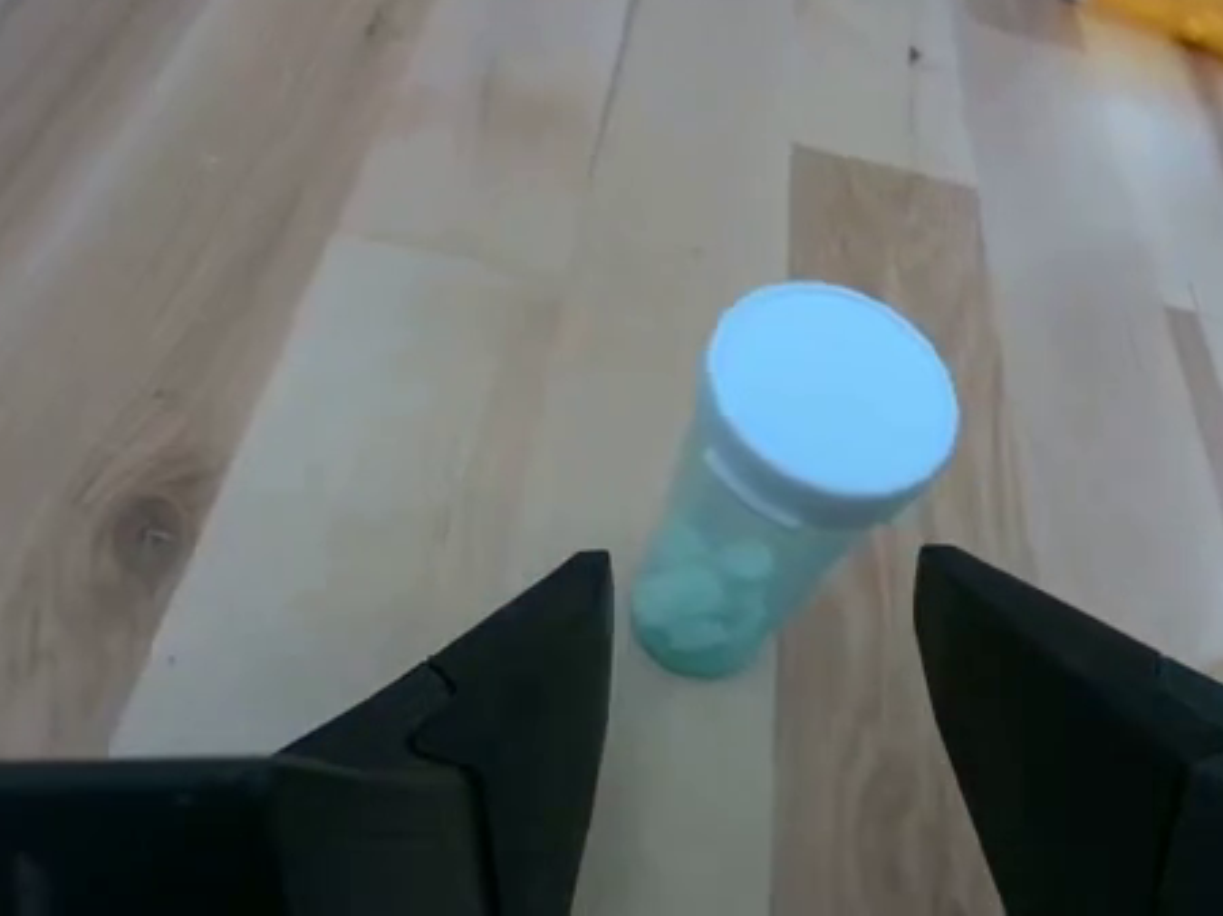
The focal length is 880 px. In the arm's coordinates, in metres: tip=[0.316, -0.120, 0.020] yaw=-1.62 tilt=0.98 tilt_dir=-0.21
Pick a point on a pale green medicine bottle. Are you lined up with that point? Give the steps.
Pale green medicine bottle: at (797, 468)
Going straight down, the gripper lands at: (764, 589)
Offset right in the image ~ -0.008 m, ignoring height (the point only appears right of the landing spot because of the viewpoint)
Offset up in the image ~ -0.004 m
Image right, in the arm's axes = (cos(yaw), sin(yaw)) = (cos(-1.62), sin(-1.62)) = (-0.049, -0.999)
Image up, in the arm's axes = (-sin(yaw), cos(yaw)) = (0.999, -0.049)
Move = offset right * image right + offset up * image up = -0.008 * (-0.049, -0.999) + (-0.004) * (0.999, -0.049) = (-0.004, 0.008) m
Goal = tip + move = (0.316, -0.120) + (-0.004, 0.008) = (0.312, -0.112) m
Distance to move = sqrt((-0.004)**2 + 0.008**2) = 0.009 m
Lined up (within 0.02 m)? 0.009 < 0.02, so yes
